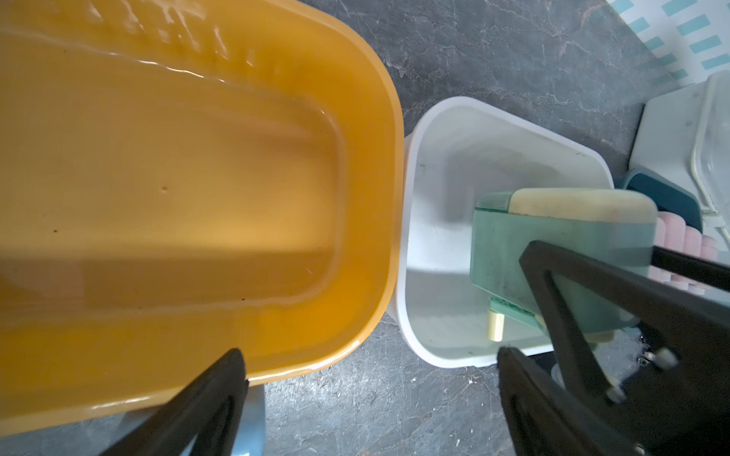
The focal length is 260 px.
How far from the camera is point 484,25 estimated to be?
0.260 m

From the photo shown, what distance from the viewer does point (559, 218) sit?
0.127 meters

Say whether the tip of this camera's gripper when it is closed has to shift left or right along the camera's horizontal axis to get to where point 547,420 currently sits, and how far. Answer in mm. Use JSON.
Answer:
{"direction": "right", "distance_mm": 46}

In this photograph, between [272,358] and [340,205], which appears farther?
[340,205]

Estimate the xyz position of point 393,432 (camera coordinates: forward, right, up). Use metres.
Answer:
(0.220, 0.022, -0.171)

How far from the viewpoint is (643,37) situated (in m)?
0.439

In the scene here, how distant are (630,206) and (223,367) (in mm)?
181

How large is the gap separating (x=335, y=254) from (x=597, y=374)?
0.150 meters

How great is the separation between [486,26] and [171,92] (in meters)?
0.287

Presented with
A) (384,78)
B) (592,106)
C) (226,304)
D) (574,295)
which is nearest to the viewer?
(574,295)

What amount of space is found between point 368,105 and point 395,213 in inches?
2.54

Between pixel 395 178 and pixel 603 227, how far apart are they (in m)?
0.099

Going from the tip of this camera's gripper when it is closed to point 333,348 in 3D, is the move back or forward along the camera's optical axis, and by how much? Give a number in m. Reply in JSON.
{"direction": "forward", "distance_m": 0.035}

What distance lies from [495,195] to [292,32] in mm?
147

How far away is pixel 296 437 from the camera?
7.26 inches

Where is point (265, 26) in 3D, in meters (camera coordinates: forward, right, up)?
(0.125, -0.050, 0.089)

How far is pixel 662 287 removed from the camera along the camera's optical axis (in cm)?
8.5

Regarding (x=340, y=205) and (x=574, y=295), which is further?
(x=340, y=205)

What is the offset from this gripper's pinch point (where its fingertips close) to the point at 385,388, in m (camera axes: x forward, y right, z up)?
(0.120, 0.014, -0.082)

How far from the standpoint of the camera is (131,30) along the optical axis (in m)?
0.127

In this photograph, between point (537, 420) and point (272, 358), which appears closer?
point (537, 420)

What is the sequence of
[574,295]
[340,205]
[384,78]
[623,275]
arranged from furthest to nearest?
[340,205]
[384,78]
[574,295]
[623,275]

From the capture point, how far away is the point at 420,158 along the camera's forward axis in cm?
22.5

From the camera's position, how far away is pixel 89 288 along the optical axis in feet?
0.439

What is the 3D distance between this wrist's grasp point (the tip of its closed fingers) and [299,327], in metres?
0.070

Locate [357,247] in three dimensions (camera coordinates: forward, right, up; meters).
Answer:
(0.173, -0.007, -0.017)

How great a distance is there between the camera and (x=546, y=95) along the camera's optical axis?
30.6 cm
